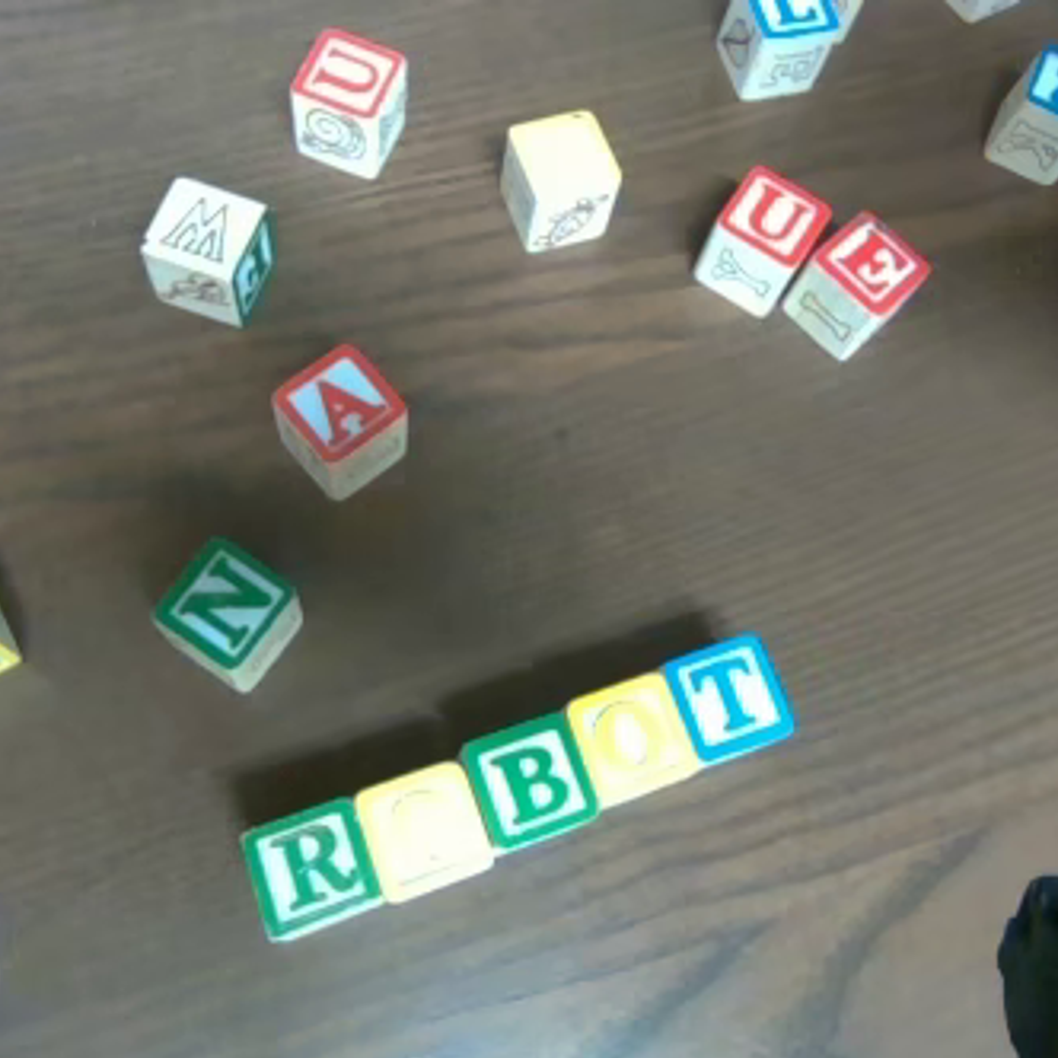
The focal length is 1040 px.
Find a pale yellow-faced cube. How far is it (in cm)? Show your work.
Position in the image: (562, 176)
Endpoints: (545, 118), (576, 241)
Span in the image = √((576 − 545)² + (241 − 118)²) = 127 px
Physical span ≈ 4.1 cm
Distance = focal length × physical span / span in the image = 1040 × 4.1 / 127 = 33.6 cm
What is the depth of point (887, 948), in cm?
30.0
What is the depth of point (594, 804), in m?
0.275
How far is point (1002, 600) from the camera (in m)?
0.337
